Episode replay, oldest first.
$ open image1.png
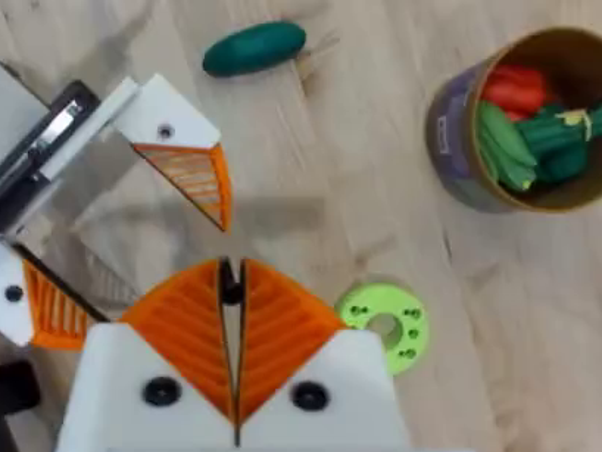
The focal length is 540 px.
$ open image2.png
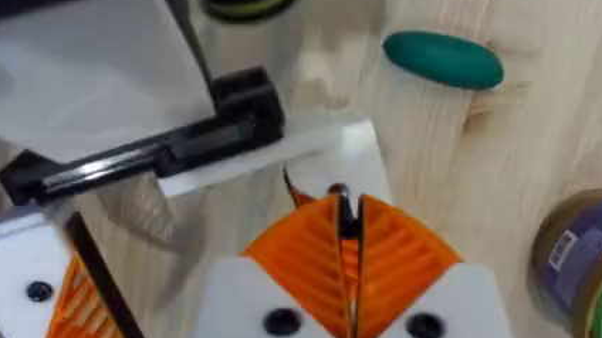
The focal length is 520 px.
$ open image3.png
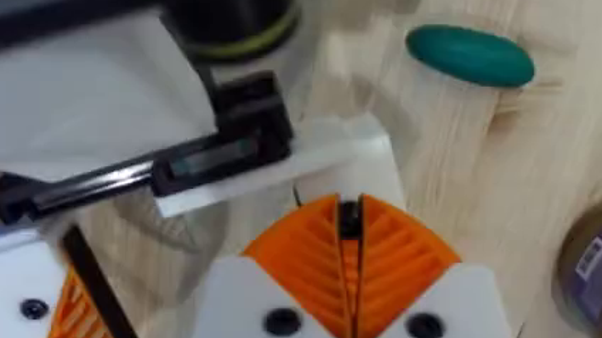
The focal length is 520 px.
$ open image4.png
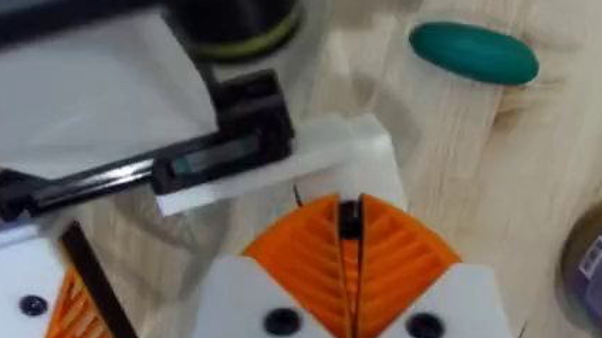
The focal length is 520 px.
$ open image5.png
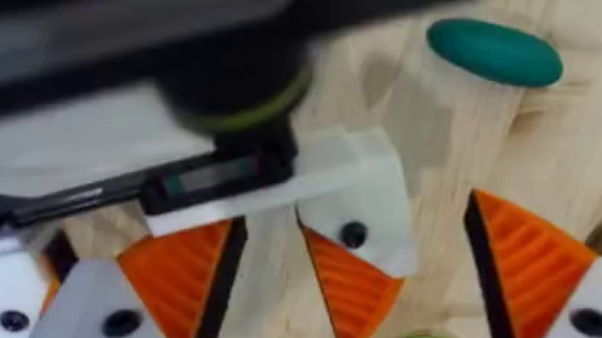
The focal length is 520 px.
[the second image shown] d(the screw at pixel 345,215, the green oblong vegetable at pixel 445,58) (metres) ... 0.20
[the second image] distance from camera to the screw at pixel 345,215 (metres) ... 0.21
